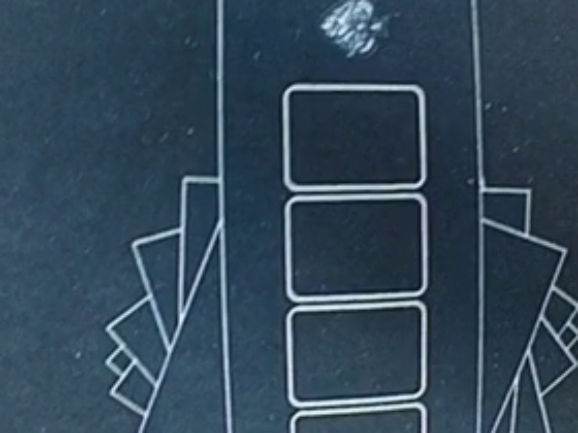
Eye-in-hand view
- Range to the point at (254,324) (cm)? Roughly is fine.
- 22cm
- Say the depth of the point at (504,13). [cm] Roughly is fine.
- 23cm
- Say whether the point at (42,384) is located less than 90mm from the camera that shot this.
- no
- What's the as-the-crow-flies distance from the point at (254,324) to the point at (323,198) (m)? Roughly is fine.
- 0.05m
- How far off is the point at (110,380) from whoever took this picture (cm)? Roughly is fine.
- 22cm
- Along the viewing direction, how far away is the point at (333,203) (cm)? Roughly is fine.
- 22cm
